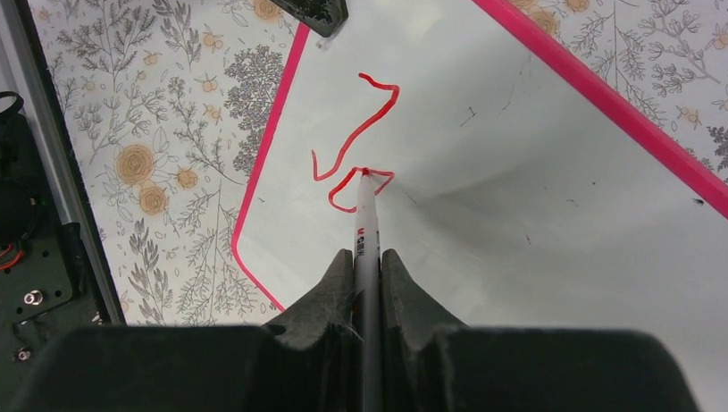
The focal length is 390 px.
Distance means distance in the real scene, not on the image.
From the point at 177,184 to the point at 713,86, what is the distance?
1.641 feet

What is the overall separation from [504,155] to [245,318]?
0.952ft

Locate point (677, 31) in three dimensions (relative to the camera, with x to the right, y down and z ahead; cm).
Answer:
(28.7, -15.9, 34.6)

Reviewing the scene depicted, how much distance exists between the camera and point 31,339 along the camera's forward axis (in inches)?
14.12

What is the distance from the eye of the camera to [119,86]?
38.8 cm

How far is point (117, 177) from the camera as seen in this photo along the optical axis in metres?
0.378

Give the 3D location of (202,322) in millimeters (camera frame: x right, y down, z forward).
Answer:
(-149, 107, 355)

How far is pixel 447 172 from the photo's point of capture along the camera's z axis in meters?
0.163

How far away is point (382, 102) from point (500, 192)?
6.1cm

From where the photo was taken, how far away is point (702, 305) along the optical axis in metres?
0.128

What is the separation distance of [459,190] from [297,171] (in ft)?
0.319

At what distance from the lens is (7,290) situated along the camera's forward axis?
365 millimetres

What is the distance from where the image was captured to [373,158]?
18.3 centimetres

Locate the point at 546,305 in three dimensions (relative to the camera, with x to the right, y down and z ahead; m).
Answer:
(0.080, 0.044, 0.168)

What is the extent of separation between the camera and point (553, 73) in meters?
0.121

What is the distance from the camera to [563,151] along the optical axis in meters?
0.131

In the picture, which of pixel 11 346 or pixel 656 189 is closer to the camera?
pixel 656 189

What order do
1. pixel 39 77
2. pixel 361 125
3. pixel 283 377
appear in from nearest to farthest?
pixel 283 377 < pixel 361 125 < pixel 39 77

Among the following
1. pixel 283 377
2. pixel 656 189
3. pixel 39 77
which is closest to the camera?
pixel 283 377

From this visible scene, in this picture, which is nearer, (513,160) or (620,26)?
(513,160)

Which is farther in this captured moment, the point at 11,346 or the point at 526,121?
the point at 11,346

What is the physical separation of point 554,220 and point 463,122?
5.1cm

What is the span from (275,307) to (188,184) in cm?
14.5
